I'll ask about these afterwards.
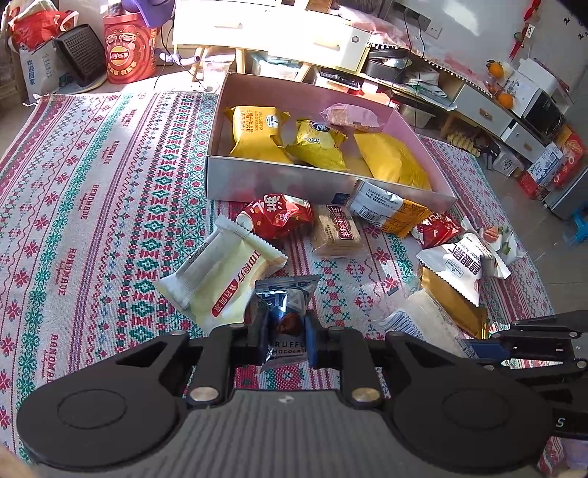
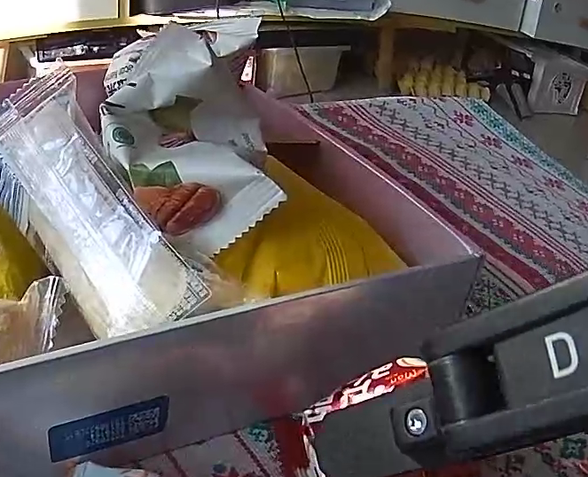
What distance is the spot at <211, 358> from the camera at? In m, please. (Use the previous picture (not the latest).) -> Its depth is about 0.076 metres.
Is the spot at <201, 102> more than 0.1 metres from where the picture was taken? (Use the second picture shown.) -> yes
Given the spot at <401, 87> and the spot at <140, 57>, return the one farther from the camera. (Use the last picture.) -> I'd go with the spot at <401, 87>.
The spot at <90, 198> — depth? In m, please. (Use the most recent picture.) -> I'd estimate 0.181 metres.
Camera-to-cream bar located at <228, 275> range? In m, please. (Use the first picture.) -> Its depth is about 0.179 metres.
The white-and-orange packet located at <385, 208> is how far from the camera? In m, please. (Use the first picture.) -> 0.216 metres, roughly.
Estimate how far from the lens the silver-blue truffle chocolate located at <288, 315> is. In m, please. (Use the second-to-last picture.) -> The camera is 0.137 metres from the silver-blue truffle chocolate located at <288, 315>.
